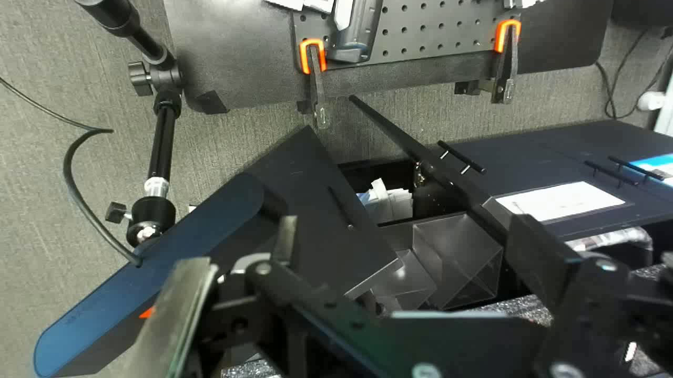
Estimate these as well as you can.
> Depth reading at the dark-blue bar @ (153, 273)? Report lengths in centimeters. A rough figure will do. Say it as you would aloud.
twenty-two centimetres
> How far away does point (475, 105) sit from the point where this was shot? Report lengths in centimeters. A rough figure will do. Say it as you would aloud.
one hundred forty-eight centimetres
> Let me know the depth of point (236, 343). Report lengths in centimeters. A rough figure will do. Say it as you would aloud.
eleven centimetres
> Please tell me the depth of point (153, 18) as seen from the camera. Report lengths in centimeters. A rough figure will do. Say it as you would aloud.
one hundred seven centimetres
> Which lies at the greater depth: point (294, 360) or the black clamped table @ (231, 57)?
the black clamped table @ (231, 57)
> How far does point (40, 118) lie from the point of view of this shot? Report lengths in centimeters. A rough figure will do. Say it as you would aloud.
one hundred eleven centimetres
